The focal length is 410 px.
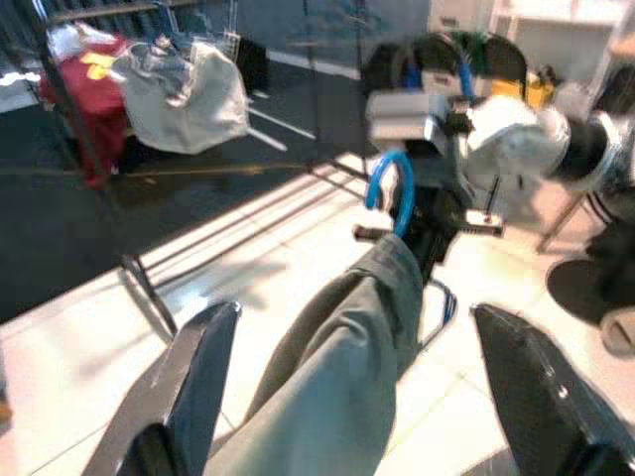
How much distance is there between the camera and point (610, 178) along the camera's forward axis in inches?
13.38

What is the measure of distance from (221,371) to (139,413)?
0.072 feet

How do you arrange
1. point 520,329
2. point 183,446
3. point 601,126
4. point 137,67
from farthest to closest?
point 137,67 → point 601,126 → point 520,329 → point 183,446

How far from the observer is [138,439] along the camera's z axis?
6.5 centimetres

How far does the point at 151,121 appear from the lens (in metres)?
1.073

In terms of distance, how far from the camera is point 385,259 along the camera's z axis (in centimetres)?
27.4

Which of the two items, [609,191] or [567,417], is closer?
[567,417]

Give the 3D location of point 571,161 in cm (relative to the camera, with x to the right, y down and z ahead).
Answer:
(21.2, -6.4, 34.0)

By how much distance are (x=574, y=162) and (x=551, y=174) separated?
0.065ft

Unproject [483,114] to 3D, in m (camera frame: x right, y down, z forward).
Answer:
(0.134, -0.101, 0.332)

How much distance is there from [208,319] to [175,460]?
0.030 meters

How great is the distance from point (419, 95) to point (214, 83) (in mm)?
877

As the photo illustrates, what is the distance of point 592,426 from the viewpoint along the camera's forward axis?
6.7 centimetres

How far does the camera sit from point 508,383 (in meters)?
0.091

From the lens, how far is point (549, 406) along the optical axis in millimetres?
75

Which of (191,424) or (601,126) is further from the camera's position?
(601,126)

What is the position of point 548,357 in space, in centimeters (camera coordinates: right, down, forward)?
(4.5, 2.4, 8.0)

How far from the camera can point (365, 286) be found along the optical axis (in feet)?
0.839

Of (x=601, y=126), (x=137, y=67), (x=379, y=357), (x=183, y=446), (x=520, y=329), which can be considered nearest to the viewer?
(x=183, y=446)

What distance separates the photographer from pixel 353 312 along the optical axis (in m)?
0.236

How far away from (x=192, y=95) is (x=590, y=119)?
35.88 inches

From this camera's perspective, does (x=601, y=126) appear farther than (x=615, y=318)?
No
